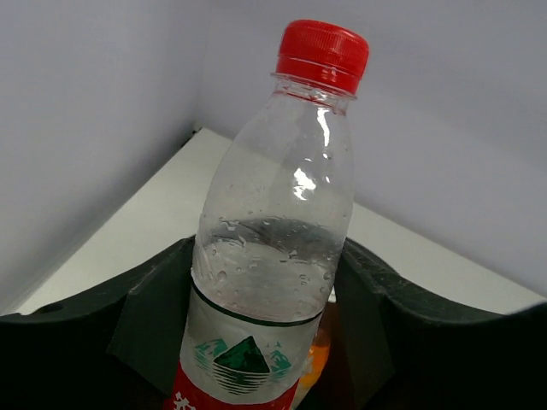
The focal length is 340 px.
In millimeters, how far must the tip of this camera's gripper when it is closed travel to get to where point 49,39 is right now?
287

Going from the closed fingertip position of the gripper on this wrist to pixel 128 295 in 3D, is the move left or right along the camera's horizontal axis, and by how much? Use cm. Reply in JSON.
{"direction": "left", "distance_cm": 3.1}

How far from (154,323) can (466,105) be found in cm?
52.3

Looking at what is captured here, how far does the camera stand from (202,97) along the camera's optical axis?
2.062 feet

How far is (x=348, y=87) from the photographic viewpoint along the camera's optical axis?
0.107m

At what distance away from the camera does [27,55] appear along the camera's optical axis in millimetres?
276

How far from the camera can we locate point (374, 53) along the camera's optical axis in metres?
0.477

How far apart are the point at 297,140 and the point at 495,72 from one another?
0.466m

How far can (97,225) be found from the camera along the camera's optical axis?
484 millimetres

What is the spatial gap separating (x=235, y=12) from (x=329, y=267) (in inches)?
20.11

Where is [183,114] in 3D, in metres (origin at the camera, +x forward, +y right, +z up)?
(0.612, -0.170, 0.174)

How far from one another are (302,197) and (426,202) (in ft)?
1.830

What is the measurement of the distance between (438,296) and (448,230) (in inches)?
23.93

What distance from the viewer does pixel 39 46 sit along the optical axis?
0.282 meters

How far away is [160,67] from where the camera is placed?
1.528ft

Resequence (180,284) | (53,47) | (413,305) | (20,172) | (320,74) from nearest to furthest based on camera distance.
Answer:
(413,305) → (320,74) → (180,284) → (53,47) → (20,172)

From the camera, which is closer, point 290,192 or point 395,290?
point 395,290

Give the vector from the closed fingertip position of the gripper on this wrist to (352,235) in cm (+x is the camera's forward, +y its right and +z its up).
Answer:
(45.4, 14.4, -3.0)

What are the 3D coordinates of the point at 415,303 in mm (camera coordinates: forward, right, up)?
(76, 32, -22)

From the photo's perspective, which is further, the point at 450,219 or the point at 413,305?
the point at 450,219

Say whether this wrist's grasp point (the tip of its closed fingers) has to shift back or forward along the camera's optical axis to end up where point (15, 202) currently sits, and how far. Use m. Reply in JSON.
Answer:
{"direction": "forward", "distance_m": 0.188}

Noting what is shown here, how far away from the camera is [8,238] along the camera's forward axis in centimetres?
35.1

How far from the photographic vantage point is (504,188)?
53.4 cm

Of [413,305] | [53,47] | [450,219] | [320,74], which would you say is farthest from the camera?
[450,219]

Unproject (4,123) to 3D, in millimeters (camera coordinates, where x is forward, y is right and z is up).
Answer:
(285, -234, 75)

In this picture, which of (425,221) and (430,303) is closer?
(430,303)

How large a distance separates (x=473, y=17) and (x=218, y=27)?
1.193 ft
